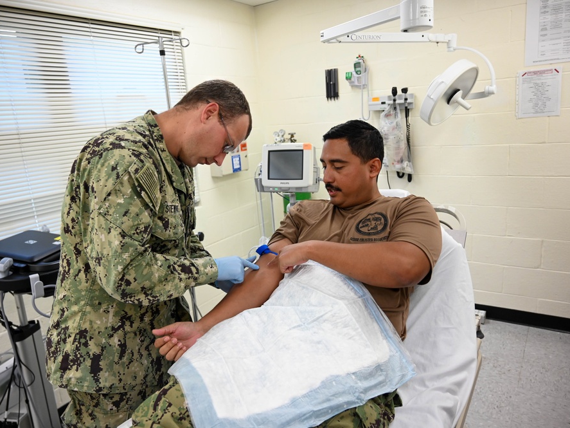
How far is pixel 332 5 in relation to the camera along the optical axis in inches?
128

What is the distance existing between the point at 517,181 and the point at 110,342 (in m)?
2.68

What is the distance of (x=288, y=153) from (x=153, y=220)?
5.32ft

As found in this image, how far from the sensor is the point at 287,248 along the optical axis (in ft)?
5.20

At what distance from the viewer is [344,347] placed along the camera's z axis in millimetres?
1216

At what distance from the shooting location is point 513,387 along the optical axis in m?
2.36

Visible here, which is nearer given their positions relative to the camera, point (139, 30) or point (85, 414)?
point (85, 414)

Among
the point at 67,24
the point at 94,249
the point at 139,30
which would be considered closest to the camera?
the point at 94,249

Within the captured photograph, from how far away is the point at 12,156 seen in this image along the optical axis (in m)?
2.14

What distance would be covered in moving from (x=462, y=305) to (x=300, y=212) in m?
0.75

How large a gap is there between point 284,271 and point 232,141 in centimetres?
54

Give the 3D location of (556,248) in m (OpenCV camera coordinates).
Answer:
(1.79, 0.23, 2.81)

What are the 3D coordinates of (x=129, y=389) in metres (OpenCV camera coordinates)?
(-0.49, 0.55, 1.30)

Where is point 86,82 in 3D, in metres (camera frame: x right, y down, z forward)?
(-1.20, -0.80, 2.50)

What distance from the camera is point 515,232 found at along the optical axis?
2909mm

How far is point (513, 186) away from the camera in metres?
2.86

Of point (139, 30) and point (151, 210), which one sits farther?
point (139, 30)

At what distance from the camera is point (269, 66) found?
3.69 metres

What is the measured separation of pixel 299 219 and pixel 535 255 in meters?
1.94

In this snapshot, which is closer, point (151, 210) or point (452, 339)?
point (151, 210)

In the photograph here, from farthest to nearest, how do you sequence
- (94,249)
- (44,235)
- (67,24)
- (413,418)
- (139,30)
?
(139,30) > (67,24) > (44,235) > (413,418) > (94,249)

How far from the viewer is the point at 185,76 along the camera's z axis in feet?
10.1

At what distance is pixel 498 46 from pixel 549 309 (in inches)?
70.6
